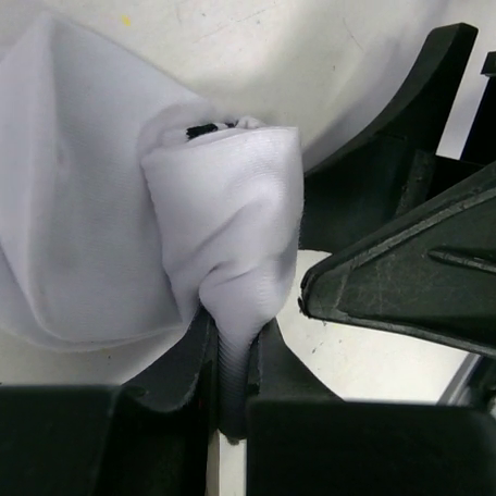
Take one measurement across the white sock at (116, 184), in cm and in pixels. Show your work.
Actual size ≈ 8.9 cm
Edge pixels: (40, 345), (168, 77)
Apparent size = sqrt((168 - 40)^2 + (345 - 77)^2) = 297 px
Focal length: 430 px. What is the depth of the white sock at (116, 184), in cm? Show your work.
Distance = focal length * actual size / apparent size = 430 * 8.9 / 297 = 12.9 cm
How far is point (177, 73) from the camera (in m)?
0.135
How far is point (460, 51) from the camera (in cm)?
16.6
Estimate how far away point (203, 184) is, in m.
0.120
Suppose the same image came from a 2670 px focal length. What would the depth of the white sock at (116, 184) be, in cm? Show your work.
Distance = focal length * actual size / apparent size = 2670 * 8.9 / 297 = 80.0 cm
